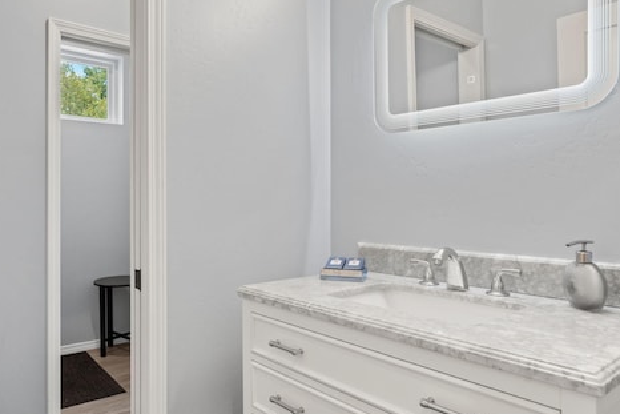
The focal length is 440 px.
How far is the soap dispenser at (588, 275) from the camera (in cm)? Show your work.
Edge pixels: (572, 241), (594, 311)
Physical size ~ 17.2 cm
Size in pixels = sqrt((594 - 572)**2 + (311 - 241)**2) = 73 px
Distance = focal length * physical size / size in pixels = 440 * 17.2 / 73 = 103.7 cm
